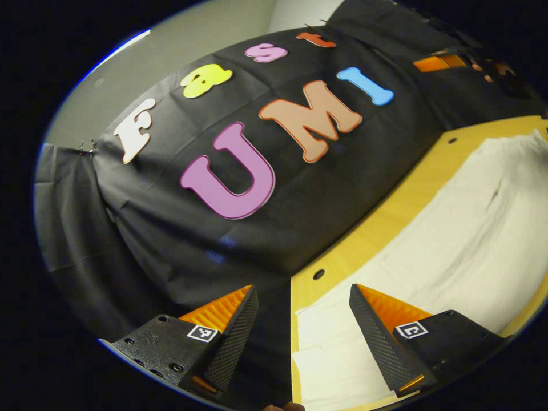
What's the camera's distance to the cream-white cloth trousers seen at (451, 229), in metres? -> 0.240 m
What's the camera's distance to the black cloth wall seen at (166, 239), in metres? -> 0.620 m
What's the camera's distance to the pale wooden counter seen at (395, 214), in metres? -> 0.514 m
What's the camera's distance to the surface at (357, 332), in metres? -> 0.238 m
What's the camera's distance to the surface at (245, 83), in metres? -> 0.604 m
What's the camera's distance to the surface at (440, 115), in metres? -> 0.527 m
